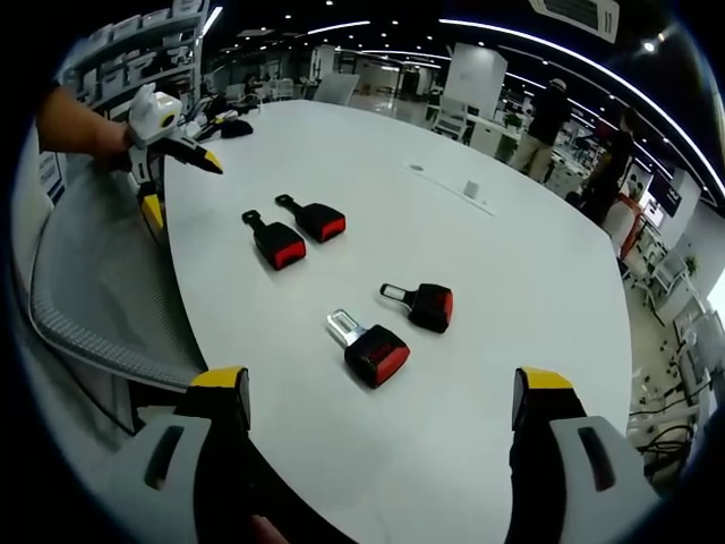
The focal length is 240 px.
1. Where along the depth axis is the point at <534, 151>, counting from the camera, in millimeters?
About 2161 millimeters
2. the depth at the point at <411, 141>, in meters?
About 0.904 meters
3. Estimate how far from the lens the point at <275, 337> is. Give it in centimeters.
About 23.8 centimeters
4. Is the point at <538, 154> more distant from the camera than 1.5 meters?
Yes
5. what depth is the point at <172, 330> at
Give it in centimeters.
About 21.0 centimeters
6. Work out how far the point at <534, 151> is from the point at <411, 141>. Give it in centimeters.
About 240.8 centimeters
